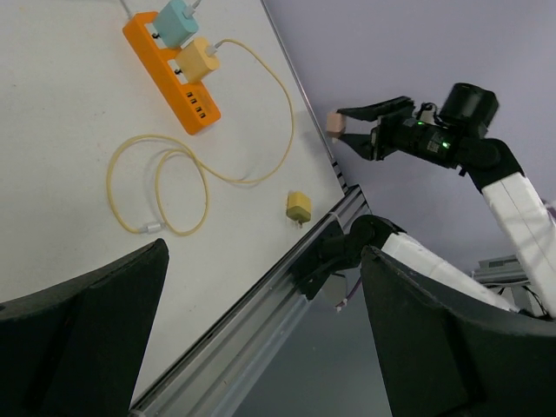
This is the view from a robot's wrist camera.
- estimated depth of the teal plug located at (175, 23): 16 in
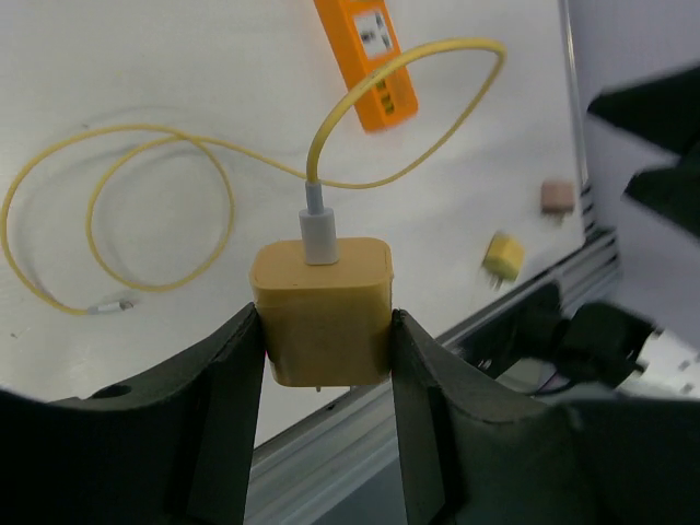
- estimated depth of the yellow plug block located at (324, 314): 5 in
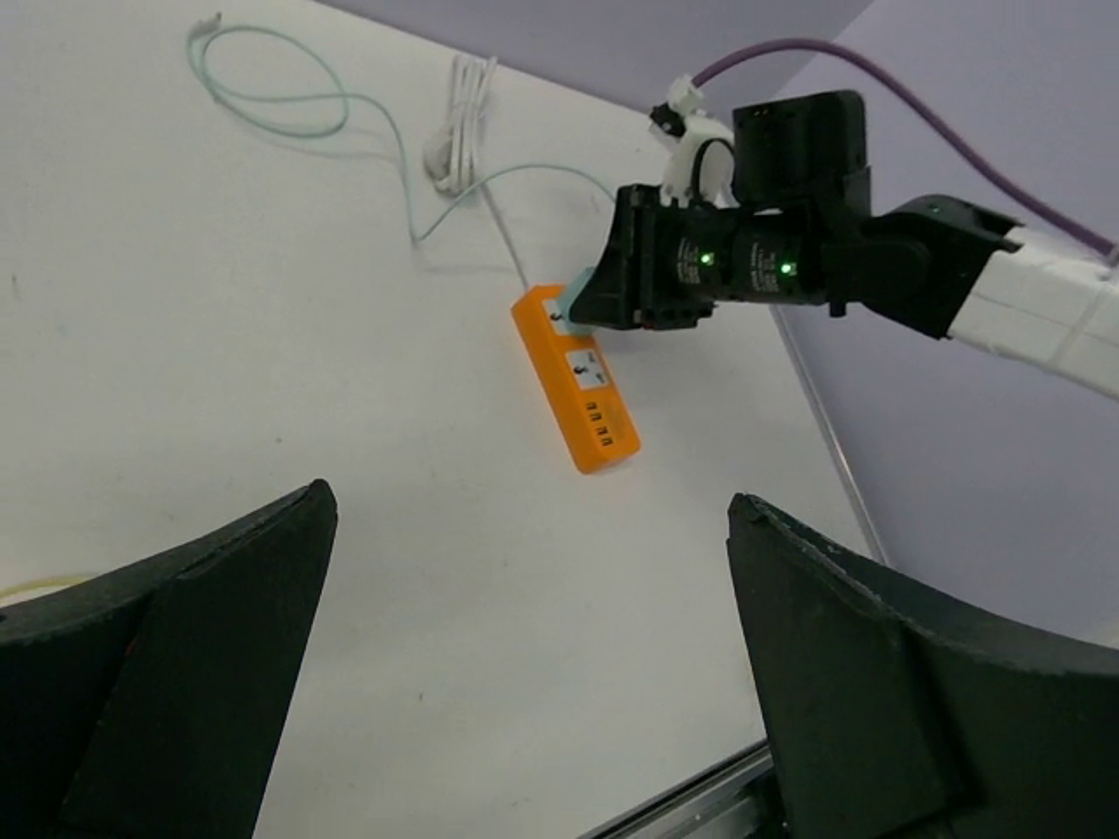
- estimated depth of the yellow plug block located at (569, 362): 22 in
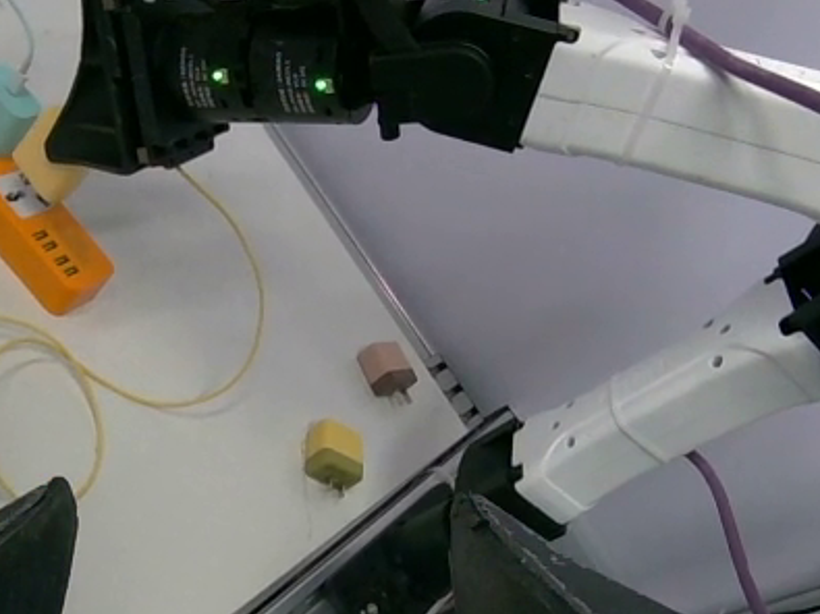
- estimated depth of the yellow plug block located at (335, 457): 25 in
